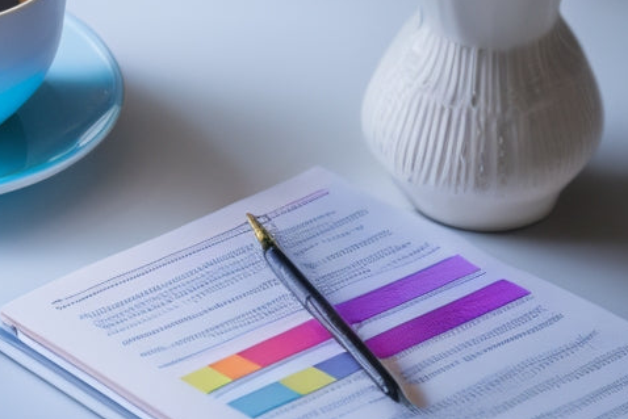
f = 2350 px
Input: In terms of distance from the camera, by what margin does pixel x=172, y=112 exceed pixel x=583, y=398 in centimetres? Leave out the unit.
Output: 14.9
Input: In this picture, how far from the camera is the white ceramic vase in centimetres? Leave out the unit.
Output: 83.2
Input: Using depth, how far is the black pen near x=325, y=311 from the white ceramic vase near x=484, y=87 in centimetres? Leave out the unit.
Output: 10.2
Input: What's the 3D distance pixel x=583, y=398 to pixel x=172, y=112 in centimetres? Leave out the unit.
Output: 22.0
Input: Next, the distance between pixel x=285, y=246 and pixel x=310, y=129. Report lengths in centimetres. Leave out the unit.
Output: 8.6
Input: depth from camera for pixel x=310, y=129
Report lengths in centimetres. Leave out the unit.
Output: 91.1
